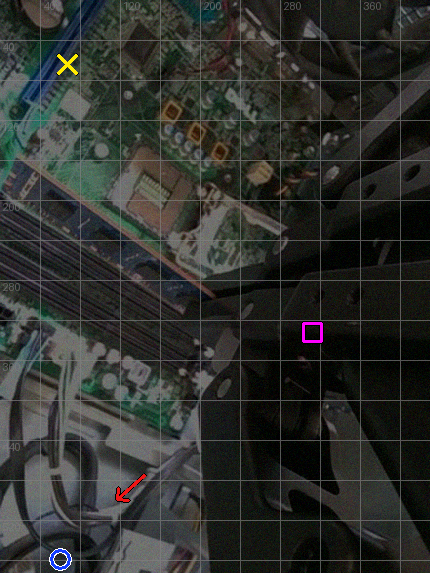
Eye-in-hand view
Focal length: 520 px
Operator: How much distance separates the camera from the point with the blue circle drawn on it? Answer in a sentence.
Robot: I'd say 26.7 cm.
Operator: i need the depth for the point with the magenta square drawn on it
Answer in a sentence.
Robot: The camera is 8.7 cm from the point with the magenta square drawn on it.
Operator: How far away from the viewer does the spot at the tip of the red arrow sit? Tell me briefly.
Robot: Estimated at 29.7 cm.
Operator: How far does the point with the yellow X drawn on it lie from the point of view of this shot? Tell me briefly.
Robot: About 28.1 cm from the camera.
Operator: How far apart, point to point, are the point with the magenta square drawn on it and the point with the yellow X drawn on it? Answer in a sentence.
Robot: My estimate is 24.9 cm.
